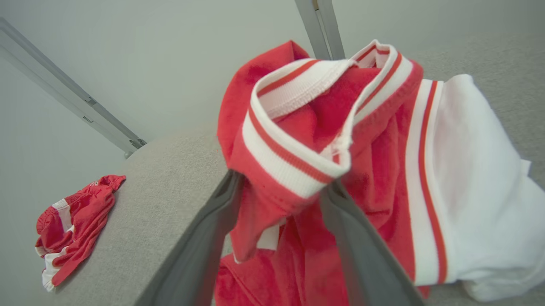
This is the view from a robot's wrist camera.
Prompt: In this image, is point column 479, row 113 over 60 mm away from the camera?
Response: Yes

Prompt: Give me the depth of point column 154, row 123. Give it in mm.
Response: Approximately 953 mm

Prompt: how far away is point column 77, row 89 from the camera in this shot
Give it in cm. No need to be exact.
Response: Approximately 85 cm

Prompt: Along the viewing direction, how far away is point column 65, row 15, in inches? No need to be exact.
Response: Approximately 25 in

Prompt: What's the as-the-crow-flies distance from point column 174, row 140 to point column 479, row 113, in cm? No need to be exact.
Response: Approximately 48 cm

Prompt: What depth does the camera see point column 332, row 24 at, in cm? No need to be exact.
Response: Approximately 52 cm

